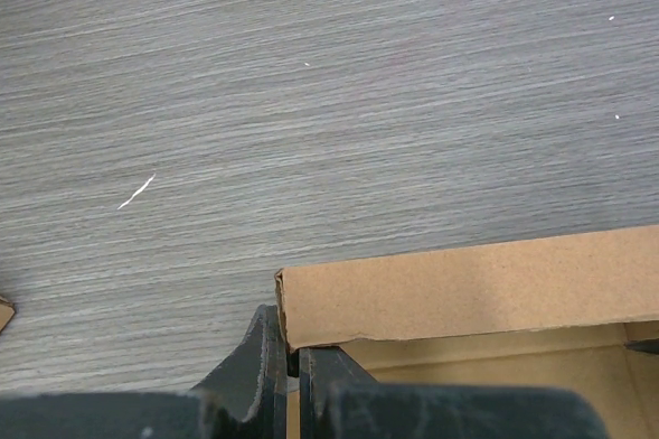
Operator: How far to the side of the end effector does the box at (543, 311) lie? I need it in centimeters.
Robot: 6.1 right
